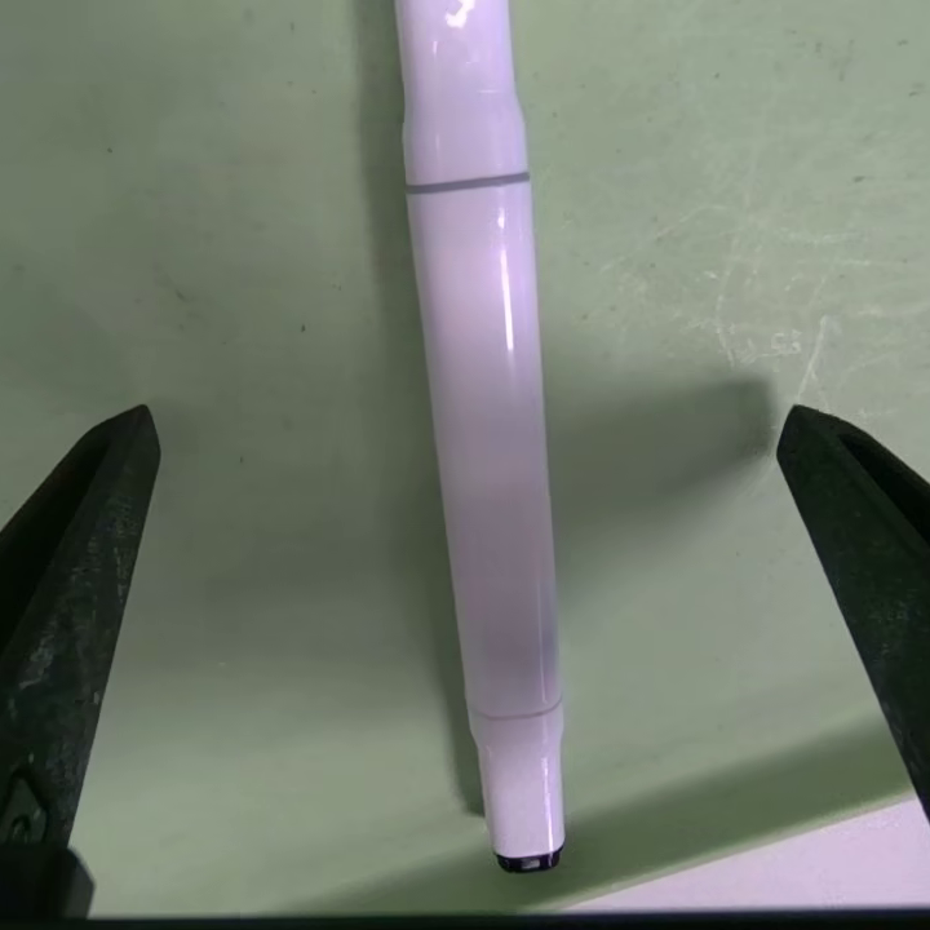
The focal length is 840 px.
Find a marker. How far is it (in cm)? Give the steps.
Location: (485, 428)
Edge pixels: (436, 437), (545, 429)
Size in pixels = √((545 - 436)² + (437 - 429)²) = 109 px
Real size ≈ 1.5 cm
Depth = focal length · real size / size in pixels = 840 · 1.5 / 109 = 11.6 cm
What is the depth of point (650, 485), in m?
0.13
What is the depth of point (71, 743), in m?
0.09
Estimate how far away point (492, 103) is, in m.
0.10
